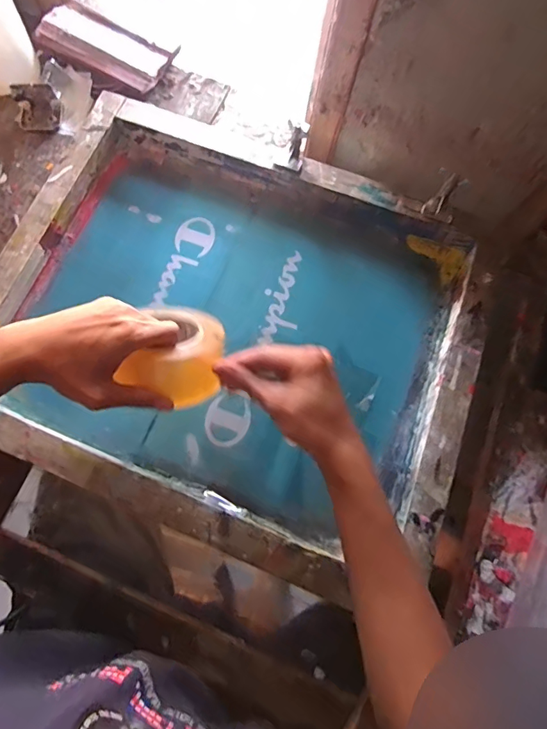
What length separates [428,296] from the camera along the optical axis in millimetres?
595

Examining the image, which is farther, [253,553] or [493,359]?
[493,359]

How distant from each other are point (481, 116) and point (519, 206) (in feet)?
0.556

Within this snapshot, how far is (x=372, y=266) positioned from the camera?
1.975 ft

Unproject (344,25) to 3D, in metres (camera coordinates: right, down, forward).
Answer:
(0.085, -0.410, 0.528)

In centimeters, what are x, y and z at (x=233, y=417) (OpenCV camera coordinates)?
(-4.9, 5.9, 54.2)

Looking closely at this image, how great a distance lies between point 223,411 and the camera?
0.542 meters

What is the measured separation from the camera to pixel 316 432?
0.390m

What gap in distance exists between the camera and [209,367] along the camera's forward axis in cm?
41.6

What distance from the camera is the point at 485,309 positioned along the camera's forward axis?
0.570 meters

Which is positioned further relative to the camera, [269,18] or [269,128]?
[269,18]

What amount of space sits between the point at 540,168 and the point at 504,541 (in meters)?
0.470

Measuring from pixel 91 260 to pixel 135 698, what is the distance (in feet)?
1.505

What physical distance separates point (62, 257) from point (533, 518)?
0.635 meters

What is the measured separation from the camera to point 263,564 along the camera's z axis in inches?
18.77

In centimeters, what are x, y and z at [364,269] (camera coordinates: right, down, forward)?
(11.5, -12.5, 60.0)

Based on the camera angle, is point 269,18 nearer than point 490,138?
No

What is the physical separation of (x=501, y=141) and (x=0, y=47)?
26.76 inches

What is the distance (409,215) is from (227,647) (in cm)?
52.9

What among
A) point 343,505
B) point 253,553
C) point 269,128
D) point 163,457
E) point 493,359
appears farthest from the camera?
point 269,128

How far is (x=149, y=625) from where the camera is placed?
0.490 metres

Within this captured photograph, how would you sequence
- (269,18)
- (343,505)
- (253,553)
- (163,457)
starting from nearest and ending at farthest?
(343,505) < (253,553) < (163,457) < (269,18)

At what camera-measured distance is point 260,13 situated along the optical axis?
6.513 ft
